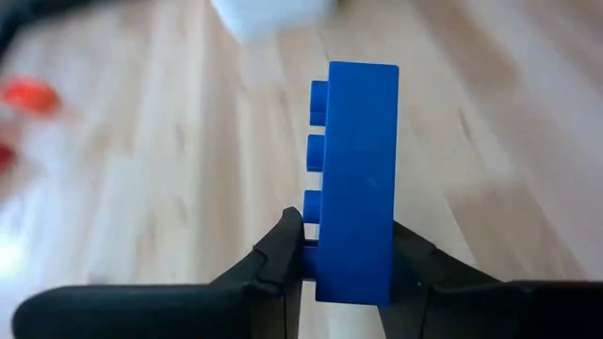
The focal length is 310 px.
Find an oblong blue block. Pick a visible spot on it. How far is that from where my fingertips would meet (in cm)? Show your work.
Where the fingertips would meet: pixel (332, 225), depth ≈ 11.0 cm
Oblong blue block: pixel (315, 155), depth ≈ 8.7 cm
Forward = object depth − fingertip depth = 8.7 − 11.0 = -2.3 cm
Right of the fingertips ≈ -0.7 cm
Down from the fingertips ≈ -2.4 cm
Distance = √(forward² + right² + down²) = √((-2.3)² + (-0.7)² + (-2.4)²) = 3.4 cm
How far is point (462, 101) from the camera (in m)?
0.22
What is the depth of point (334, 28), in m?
0.30
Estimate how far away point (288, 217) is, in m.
0.10
